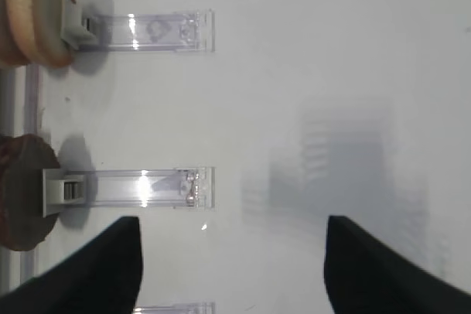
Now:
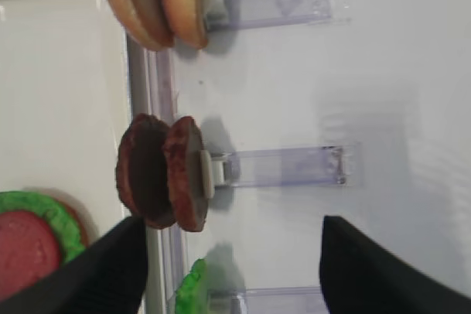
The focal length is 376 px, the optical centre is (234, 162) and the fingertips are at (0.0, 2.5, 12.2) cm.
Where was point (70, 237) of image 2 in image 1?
out of view
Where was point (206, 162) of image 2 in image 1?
[42, 181]
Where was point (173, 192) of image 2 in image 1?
out of view
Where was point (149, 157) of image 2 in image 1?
out of view
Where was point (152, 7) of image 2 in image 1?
out of view
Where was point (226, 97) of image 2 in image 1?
[91, 116]
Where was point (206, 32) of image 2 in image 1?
[72, 51]
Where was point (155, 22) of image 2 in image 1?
[1, 41]
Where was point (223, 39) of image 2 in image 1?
[92, 60]
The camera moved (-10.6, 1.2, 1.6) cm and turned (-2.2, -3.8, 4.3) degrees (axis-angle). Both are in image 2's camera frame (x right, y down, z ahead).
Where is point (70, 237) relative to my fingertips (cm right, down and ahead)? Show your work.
In image 1: out of view, so can't triangulate
Depth by eye ≈ 33.3 cm
Right of the camera ≈ -14.3 cm
Down from the camera ≈ 6.6 cm
Offset = (right, down, depth) - fingertips = (-14.3, 6.6, 33.3) - (0.0, 2.5, 12.2) = (-14.3, 4.1, 21.1) cm
Would the fingertips close on that exact spot? no
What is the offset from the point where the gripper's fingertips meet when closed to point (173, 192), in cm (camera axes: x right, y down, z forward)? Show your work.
In image 1: out of view, so can't triangulate
Depth by eye ≈ 25.3 cm
Right of the camera = (x - centre x) × depth / focal length = (173 - 234) × 25.3 / 376 = -4.1 cm
Down from the camera = (y - centre y) × depth / focal length = (192 - 162) × 25.3 / 376 = 2.0 cm
Offset = (right, down, depth) - fingertips = (-4.1, 2.0, 25.3) - (0.0, 2.5, 12.2) = (-4.1, -0.5, 13.1) cm
Would the fingertips close on that exact spot? no
